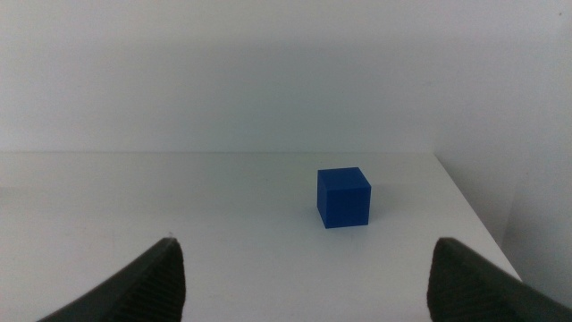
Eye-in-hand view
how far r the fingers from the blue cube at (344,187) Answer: 0.325 metres
